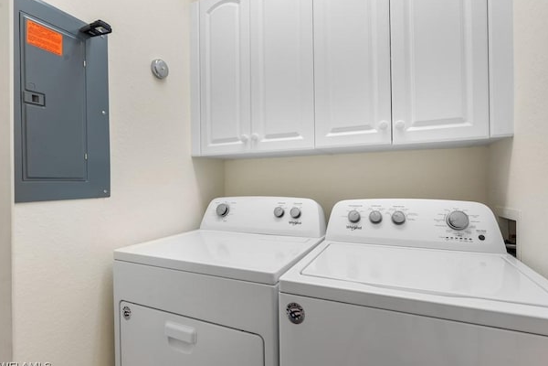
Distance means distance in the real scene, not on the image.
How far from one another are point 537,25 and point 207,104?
4.40 feet

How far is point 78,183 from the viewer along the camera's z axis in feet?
3.18

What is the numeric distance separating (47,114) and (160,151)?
471 millimetres

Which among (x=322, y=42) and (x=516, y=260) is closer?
(x=516, y=260)

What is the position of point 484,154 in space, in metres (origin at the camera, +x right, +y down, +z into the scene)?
(0.98, -0.13, 1.21)

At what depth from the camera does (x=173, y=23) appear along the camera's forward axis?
1.41 metres

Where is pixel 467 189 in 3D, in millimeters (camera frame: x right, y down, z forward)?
(916, 33, 1237)

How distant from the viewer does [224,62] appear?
4.67 ft

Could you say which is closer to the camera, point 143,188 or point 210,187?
point 143,188

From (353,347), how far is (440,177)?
0.99 metres

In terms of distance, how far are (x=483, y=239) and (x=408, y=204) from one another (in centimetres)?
28

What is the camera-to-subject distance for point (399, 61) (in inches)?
41.6

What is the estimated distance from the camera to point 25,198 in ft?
2.72

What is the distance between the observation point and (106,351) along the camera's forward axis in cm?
108

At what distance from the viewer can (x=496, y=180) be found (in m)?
1.09

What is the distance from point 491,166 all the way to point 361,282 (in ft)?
3.05

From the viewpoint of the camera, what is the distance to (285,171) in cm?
162

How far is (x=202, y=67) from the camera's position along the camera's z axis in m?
1.48

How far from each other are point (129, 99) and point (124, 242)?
0.61 metres

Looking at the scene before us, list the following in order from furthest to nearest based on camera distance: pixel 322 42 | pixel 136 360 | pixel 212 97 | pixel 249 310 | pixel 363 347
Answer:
pixel 212 97, pixel 322 42, pixel 136 360, pixel 249 310, pixel 363 347

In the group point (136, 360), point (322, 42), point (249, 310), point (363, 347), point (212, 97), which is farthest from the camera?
point (212, 97)

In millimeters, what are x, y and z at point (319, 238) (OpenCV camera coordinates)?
(210, 255, 1219)
